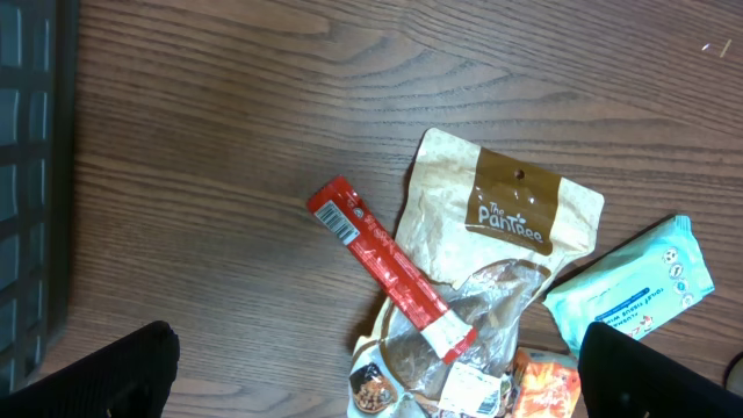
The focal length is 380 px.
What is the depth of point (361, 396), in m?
0.278
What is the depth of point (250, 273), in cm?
27.9
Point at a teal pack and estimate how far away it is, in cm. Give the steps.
Pixel: (648, 280)
Opposite edges: (561, 333), (700, 251)
Size in the image = sqrt((700 - 561)**2 + (333 - 251)**2) = 161 px
Physical size ~ 12.7 cm
Depth = focal length * physical size / size in the image = 380 * 12.7 / 161 = 30.0 cm
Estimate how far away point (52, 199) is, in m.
0.222
